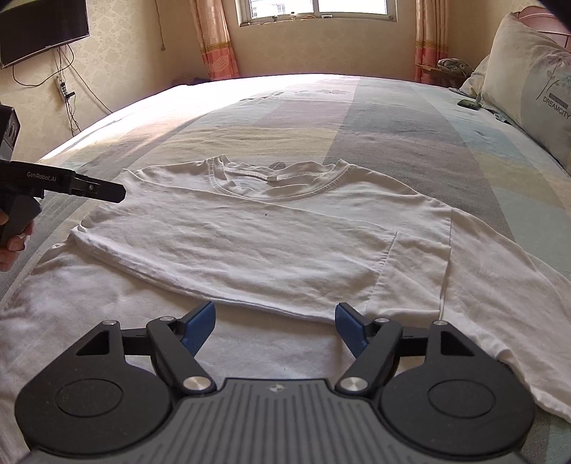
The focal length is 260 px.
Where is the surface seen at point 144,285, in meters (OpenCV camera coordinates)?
(-0.116, 0.036, 0.214)

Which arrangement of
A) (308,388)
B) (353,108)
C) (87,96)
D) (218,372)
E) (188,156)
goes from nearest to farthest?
(308,388), (218,372), (188,156), (353,108), (87,96)

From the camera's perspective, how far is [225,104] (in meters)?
0.70

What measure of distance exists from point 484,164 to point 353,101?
1.340 feet

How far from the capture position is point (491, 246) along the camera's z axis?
19.5 cm

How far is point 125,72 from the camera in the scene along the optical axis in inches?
64.63

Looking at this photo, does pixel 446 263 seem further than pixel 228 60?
No

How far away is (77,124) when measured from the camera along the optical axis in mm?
1389

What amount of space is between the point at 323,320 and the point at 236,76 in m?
2.63

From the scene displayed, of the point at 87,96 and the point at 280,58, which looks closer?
the point at 87,96

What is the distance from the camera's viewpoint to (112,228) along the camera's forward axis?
0.28 m

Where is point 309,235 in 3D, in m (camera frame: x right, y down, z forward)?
(0.030, -0.009, 0.236)

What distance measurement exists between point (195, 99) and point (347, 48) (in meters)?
1.70

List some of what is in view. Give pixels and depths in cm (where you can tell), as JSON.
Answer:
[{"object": "window", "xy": [318, 9]}, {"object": "bed", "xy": [392, 118], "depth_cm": 48.1}, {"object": "T-shirt", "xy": [271, 228], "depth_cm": 24.9}]

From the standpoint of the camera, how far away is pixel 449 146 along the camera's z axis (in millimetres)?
366

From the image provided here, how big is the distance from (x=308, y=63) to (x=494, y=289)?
245.1cm

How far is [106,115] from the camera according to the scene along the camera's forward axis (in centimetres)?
161.9

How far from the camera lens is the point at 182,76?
7.358ft
